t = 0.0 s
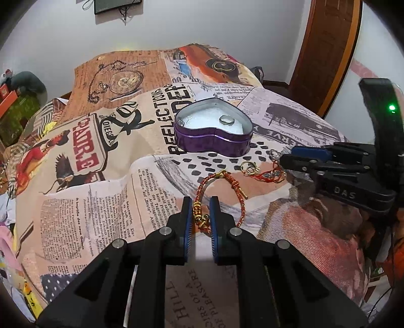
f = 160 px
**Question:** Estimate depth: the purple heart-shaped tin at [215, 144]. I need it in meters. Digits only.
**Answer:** 0.187

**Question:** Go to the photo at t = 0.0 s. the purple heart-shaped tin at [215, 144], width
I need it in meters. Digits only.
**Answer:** 0.097

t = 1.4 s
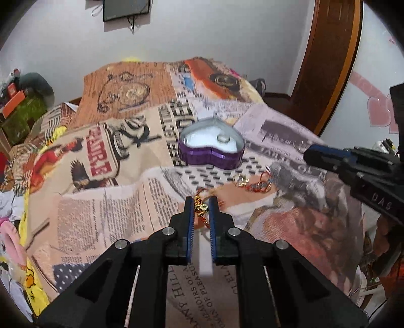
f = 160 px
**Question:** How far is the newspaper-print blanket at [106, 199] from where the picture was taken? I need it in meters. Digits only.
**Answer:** 0.180

